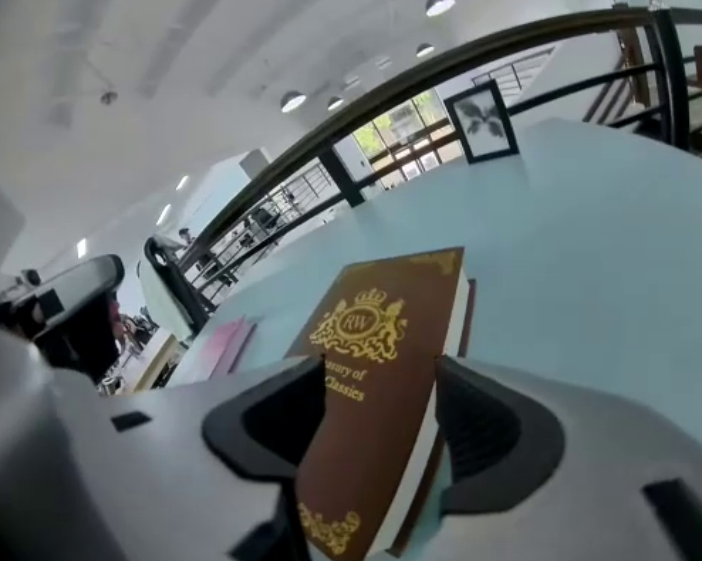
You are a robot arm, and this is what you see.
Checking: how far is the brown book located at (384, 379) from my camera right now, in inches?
About 5.2 inches
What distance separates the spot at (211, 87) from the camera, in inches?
About 105.0 inches
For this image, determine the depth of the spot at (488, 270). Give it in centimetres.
About 18.7 centimetres
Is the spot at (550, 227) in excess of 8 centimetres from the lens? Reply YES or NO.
YES
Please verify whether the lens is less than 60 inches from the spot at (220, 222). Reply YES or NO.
YES
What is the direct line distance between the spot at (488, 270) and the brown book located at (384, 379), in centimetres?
About 14.7 centimetres
